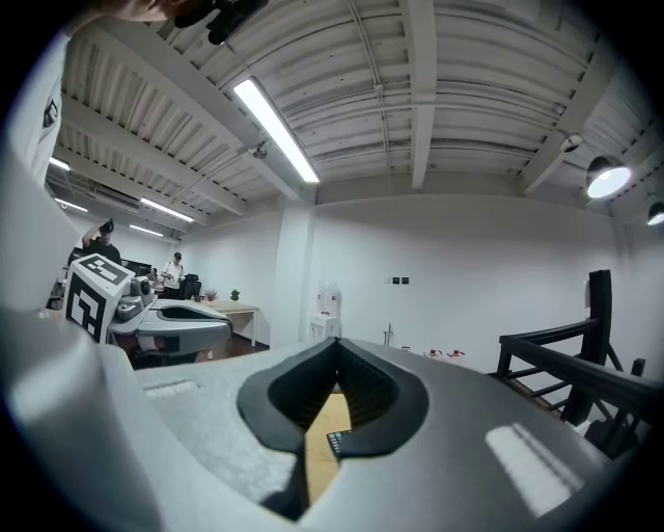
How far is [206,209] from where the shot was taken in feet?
10.914

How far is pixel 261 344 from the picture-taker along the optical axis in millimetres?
2439

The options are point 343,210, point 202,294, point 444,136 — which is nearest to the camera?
point 444,136

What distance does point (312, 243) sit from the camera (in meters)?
2.350

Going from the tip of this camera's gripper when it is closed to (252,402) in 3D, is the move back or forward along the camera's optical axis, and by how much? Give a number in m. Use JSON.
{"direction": "back", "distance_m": 0.058}

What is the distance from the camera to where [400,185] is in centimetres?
197.5

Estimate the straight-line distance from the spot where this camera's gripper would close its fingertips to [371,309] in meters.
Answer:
1.970

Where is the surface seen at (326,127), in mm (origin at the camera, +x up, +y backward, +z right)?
(1478, -1380, -93)

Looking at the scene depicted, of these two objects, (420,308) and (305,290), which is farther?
(305,290)

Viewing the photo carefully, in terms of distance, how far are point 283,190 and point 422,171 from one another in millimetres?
1864

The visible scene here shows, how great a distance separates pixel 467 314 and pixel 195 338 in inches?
90.94

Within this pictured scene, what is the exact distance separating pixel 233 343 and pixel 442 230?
3.742 metres

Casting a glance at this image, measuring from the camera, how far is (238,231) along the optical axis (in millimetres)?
3048

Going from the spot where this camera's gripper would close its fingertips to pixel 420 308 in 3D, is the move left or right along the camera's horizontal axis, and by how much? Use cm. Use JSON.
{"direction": "right", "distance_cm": 105.3}

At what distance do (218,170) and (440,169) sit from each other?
336.6 centimetres

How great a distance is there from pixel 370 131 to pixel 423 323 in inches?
90.39

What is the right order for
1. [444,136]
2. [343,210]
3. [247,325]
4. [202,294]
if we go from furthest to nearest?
[202,294]
[247,325]
[343,210]
[444,136]

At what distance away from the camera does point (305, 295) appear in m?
2.164

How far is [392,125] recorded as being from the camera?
1277mm

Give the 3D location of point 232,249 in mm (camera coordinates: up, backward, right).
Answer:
(317, -3020, -2178)

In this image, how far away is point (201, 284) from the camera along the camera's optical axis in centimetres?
333.9

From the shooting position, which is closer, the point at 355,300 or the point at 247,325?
the point at 355,300

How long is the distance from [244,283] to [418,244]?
299.8cm

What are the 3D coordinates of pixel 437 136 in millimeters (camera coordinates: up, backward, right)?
(1430, -1285, 1142)

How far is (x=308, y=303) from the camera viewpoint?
2.214 meters

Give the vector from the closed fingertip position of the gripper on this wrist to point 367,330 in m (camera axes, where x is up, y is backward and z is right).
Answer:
(-0.799, -1.813, 0.429)

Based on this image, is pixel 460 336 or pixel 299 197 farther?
pixel 299 197
